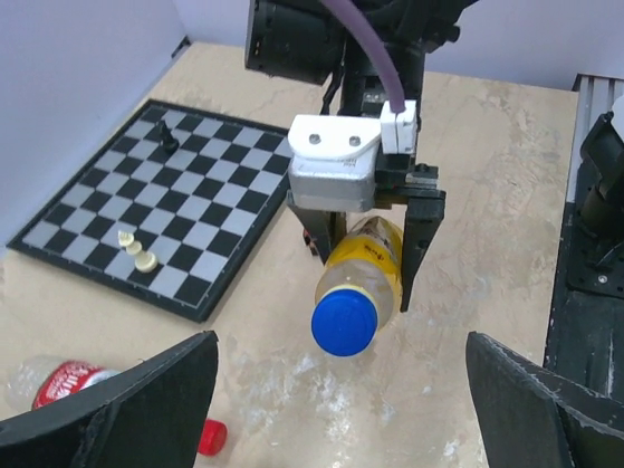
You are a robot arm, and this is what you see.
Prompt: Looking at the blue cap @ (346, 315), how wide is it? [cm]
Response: Around 3.0 cm.

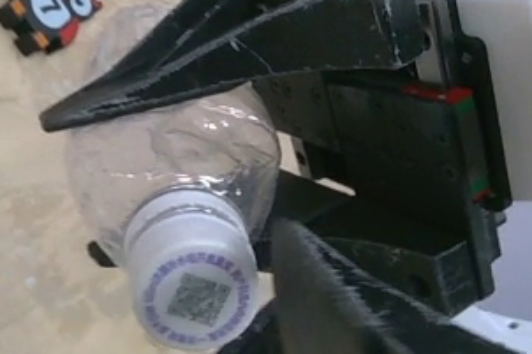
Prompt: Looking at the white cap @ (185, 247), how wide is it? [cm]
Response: Around 2.9 cm.

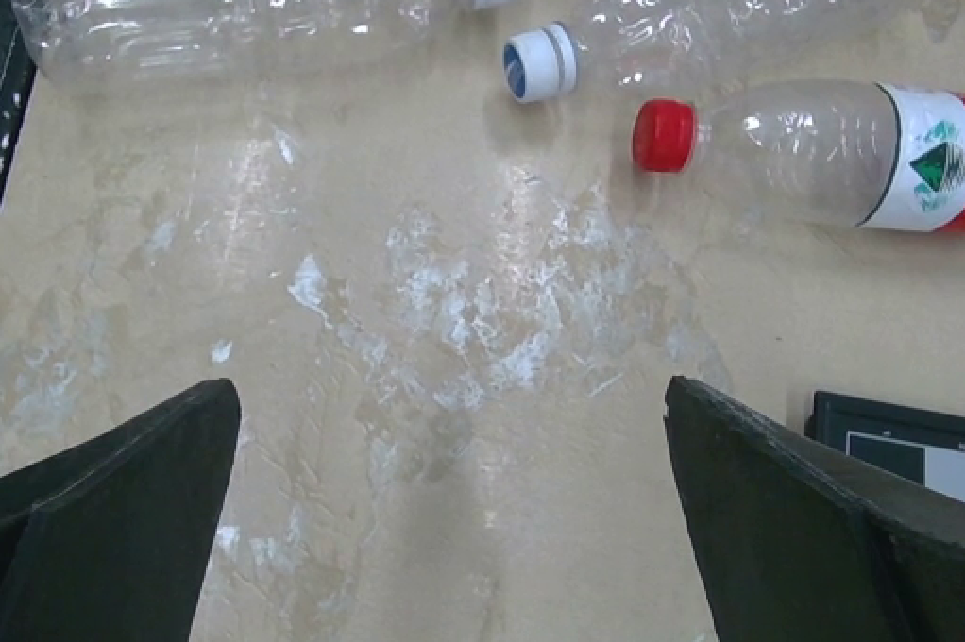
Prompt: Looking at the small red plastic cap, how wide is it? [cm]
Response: Around 2.7 cm.

